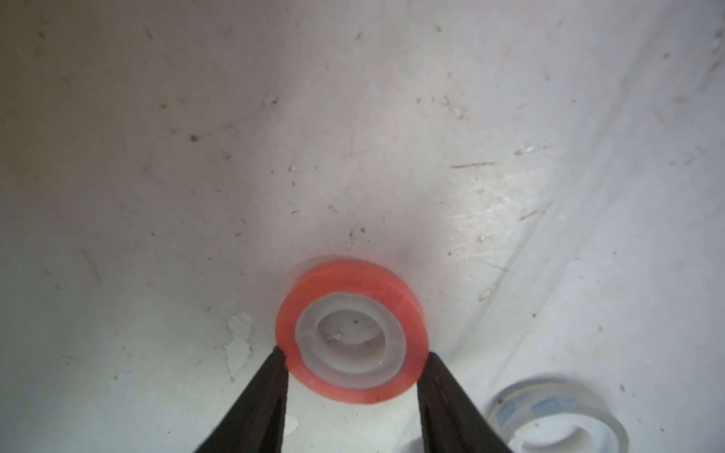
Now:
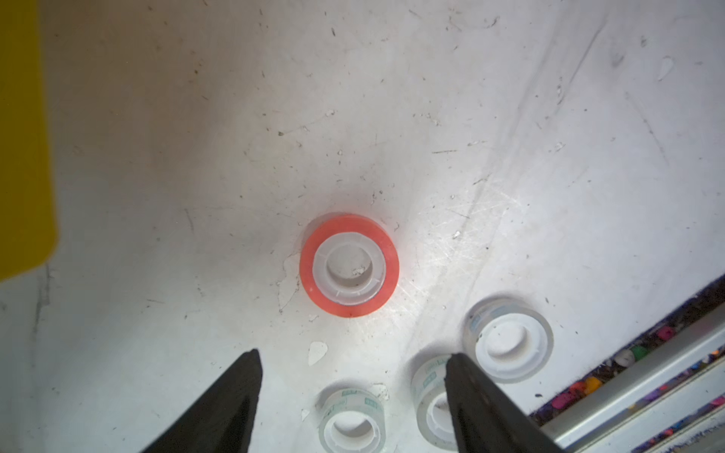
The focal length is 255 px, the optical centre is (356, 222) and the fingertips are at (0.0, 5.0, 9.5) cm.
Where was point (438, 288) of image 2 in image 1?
[452, 364]
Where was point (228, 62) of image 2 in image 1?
[87, 13]
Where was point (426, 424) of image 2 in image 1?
out of view
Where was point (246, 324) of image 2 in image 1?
[192, 390]
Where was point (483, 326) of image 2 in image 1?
[519, 425]
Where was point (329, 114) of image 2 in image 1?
[269, 104]
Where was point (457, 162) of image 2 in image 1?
[495, 183]
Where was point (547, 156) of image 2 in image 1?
[666, 172]
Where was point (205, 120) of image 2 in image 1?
[77, 119]
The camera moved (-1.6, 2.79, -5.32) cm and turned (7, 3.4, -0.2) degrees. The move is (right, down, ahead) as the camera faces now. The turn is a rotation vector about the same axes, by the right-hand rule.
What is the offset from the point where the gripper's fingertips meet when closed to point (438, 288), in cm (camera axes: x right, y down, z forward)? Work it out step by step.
Same point in image 1: (452, 364)
Lens distortion: small
Corrected for the turn = (452, 364) rotated by (-7, -3.4, 0.2) degrees = (441, 405)
Parallax in y = 405 - 288 = 117 px
Pixels from centre = 405 - 222 = 183 px
Depth = (focal length · move down - pixels from centre · move ahead) / parallax = (255 · 2.79 - 183 · (-5.32)) / 117 = (711.45 - (-973.56)) / 117 = 1685.01 / 117 = 14.4 cm
Right of the camera ≈ 4.6 cm
Down from the camera ≈ 3.5 cm
Offset = (right, down, depth) - fingertips = (4.6, 3.5, 14.4) - (0.0, 5.0, 9.5) = (4.6, -1.5, 4.9) cm
Between the fingers? no
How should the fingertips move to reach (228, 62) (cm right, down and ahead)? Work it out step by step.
Same point in image 1: (87, 13)
Lens distortion: small
Corrected for the turn = (87, 13) rotated by (-7, -3.4, 0.2) degrees = (80, 49)
Parallax in x = 80 - 228 = -148 px
Pixels from centre = 80 - 356 = -276 px
Depth = (focal length · move right - pixels from centre · move ahead) / parallax = (255 · (-1.6) - (-276) · (-5.32)) / (-148) = (-408 - 1468.32) / (-148) = -1876.32 / (-148) = 12.7 cm
Right of the camera ≈ -6.4 cm
Down from the camera ≈ -7.5 cm
Offset = (right, down, depth) - fingertips = (-6.4, -7.5, 12.7) - (0.0, 5.0, 9.5) = (-6.4, -12.5, 3.2) cm
Between the fingers? no
